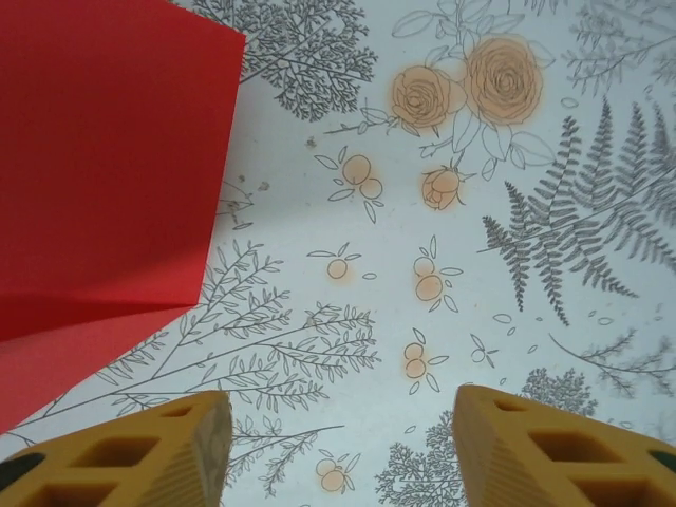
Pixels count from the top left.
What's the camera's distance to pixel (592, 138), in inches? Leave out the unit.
7.8

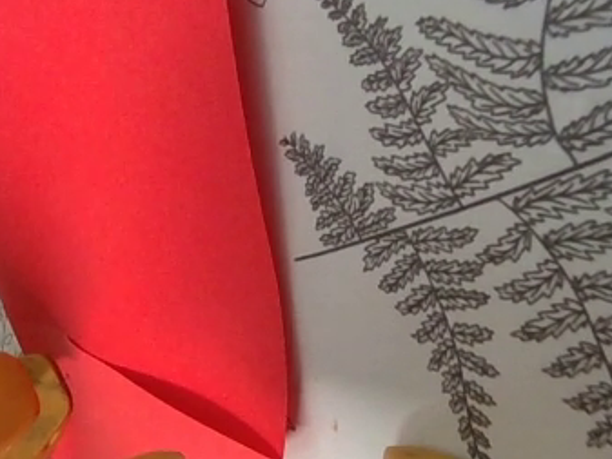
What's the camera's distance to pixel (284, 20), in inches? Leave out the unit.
3.3

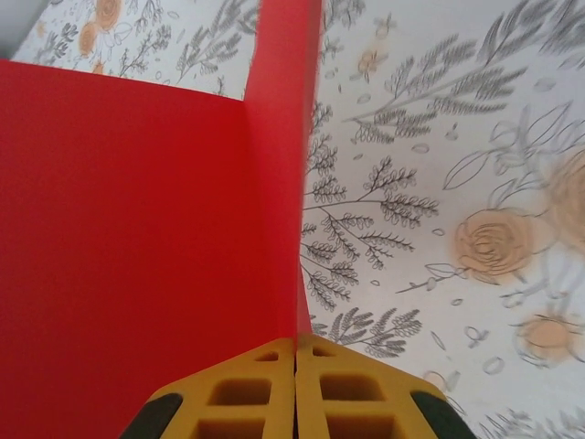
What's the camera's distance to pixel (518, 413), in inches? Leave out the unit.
5.5

